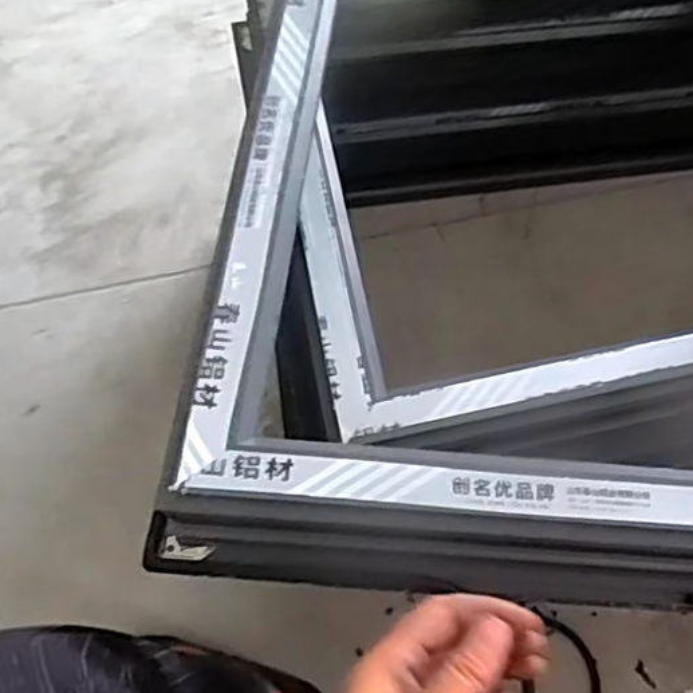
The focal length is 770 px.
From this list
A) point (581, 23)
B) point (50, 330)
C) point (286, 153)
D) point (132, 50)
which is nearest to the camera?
point (286, 153)

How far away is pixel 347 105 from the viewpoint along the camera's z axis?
953 millimetres

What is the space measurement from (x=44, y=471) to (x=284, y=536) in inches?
23.87

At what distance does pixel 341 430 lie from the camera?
1.826 ft

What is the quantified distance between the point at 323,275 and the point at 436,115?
449 mm

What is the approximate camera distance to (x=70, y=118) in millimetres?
1247

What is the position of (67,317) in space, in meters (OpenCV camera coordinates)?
(-0.354, -0.036, 1.084)

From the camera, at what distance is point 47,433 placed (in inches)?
40.06

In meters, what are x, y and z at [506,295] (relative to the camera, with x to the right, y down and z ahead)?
(0.231, -0.071, 1.064)

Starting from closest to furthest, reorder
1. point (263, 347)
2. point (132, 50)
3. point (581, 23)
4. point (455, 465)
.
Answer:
point (455, 465), point (263, 347), point (581, 23), point (132, 50)

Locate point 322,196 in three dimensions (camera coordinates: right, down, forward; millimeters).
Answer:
(-14, -122, 646)

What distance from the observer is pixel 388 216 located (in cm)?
109.8

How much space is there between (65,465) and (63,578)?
155 mm

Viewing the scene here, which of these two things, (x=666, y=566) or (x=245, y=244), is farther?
(x=245, y=244)

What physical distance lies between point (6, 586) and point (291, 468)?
0.660 metres

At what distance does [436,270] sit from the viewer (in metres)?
1.080

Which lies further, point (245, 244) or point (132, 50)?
point (132, 50)

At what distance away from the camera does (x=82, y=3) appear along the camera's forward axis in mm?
1349

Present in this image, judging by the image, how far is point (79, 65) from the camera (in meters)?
1.282

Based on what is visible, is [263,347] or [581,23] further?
[581,23]

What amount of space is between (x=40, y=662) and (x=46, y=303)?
0.753m

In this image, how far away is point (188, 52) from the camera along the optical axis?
1.320 metres

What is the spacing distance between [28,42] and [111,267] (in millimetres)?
447
